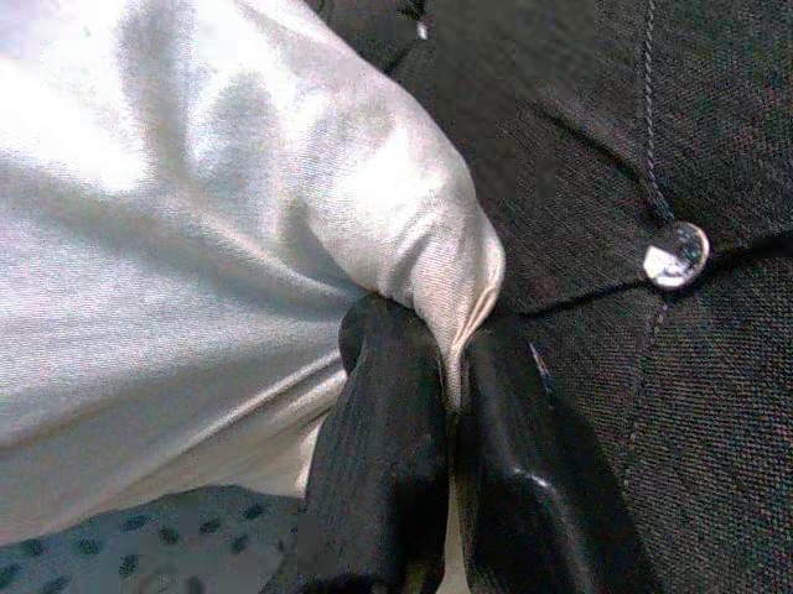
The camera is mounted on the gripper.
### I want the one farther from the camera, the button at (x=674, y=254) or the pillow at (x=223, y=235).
The button

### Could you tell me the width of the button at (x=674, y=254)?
0.6 inches

